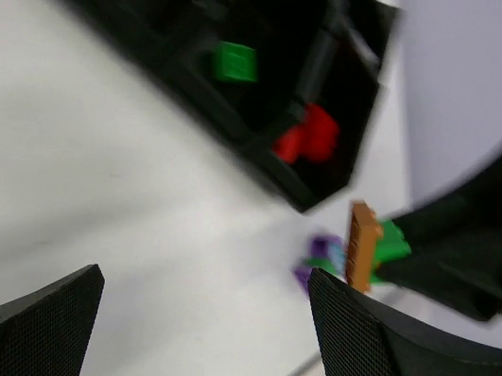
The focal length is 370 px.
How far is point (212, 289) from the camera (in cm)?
37.9
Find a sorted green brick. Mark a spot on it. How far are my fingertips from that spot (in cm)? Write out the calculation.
Where the fingertips would meet: at (203, 273), depth ≈ 14.9 cm
Sorted green brick: at (234, 59), depth ≈ 36.1 cm
Forward = object depth - fingertip depth = 36.1 - 14.9 = 21.2 cm
Right of the fingertips ≈ 2.2 cm
Down from the fingertips ≈ -18.5 cm
Total distance = √(forward² + right² + down²) = √(21.2² + 2.2² + (-18.5)²) = 28.2 cm
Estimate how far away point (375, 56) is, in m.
0.46
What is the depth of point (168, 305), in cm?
34.4
